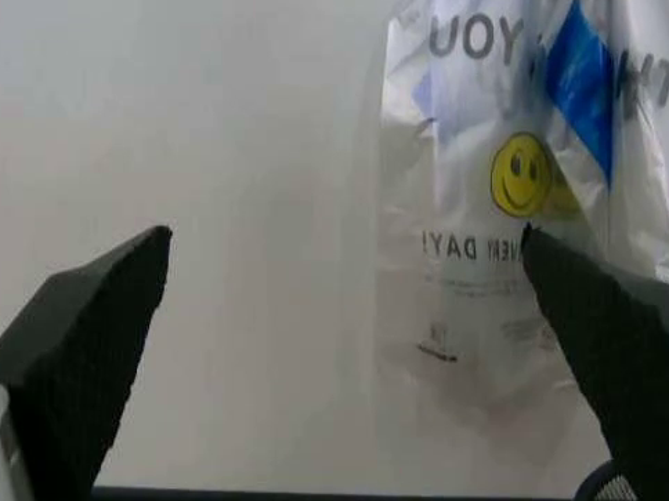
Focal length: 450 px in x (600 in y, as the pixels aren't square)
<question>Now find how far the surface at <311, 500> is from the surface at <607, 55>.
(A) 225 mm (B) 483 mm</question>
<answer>(B)</answer>
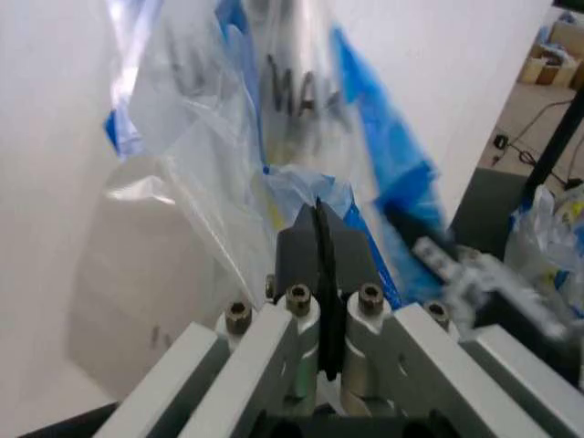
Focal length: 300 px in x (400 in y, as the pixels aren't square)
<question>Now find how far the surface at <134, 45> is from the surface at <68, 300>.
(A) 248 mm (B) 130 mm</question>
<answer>(A)</answer>
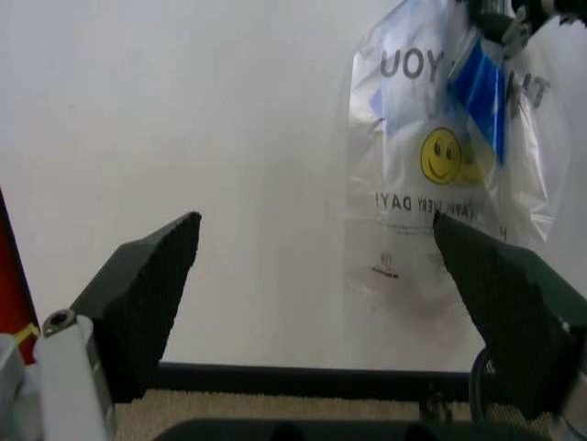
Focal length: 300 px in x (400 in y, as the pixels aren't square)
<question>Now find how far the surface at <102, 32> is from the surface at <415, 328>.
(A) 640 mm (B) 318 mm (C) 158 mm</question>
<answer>(A)</answer>
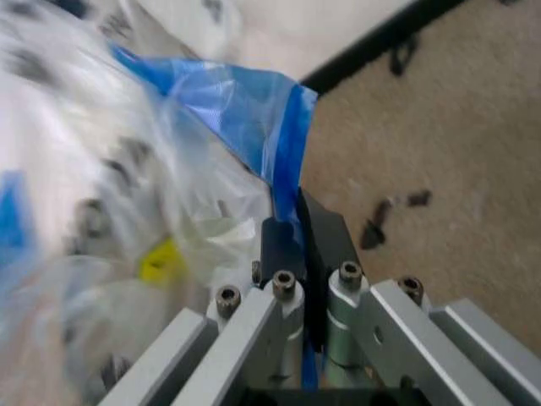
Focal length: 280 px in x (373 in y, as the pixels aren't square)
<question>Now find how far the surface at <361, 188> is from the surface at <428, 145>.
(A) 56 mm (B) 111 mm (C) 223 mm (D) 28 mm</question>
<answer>(B)</answer>
